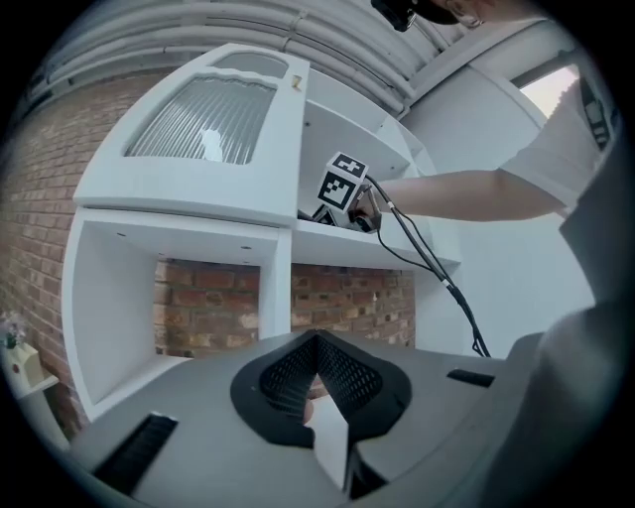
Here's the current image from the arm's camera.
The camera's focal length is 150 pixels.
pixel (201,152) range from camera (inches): 5
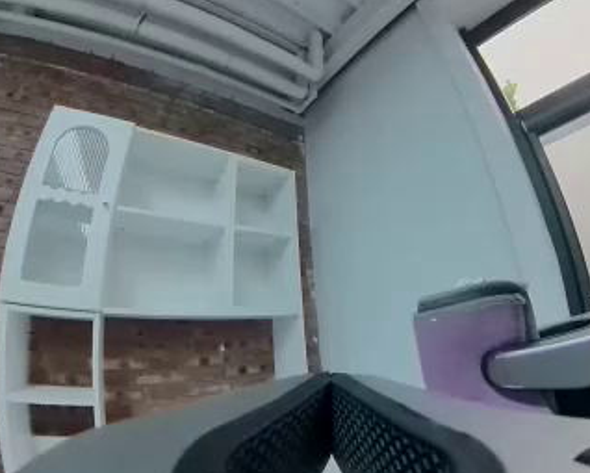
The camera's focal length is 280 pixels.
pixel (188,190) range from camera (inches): 49
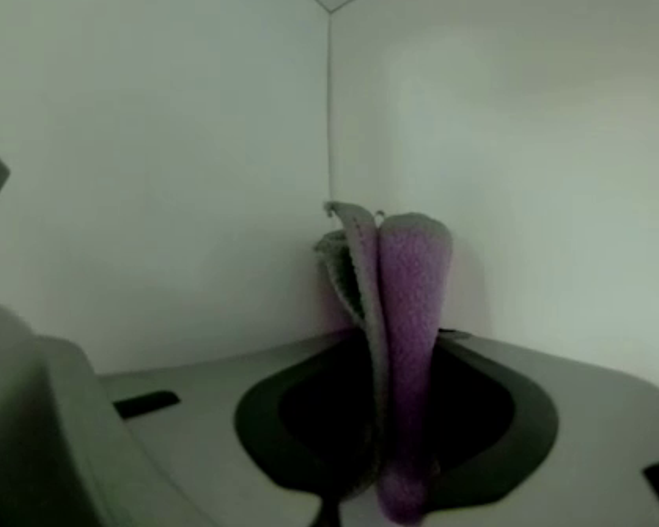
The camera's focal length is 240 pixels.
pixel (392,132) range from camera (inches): 5
